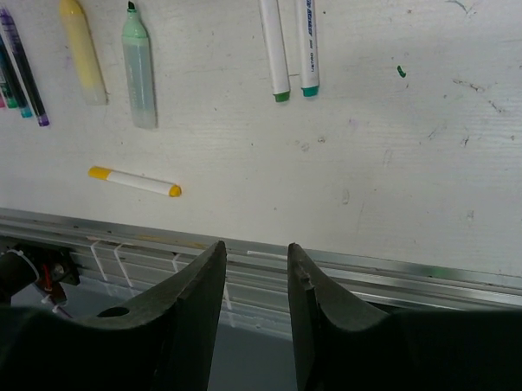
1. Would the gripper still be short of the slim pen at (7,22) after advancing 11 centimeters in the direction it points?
Yes.
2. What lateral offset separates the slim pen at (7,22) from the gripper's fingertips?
Left by 25.8 centimeters.
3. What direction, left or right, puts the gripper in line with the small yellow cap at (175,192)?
Left.
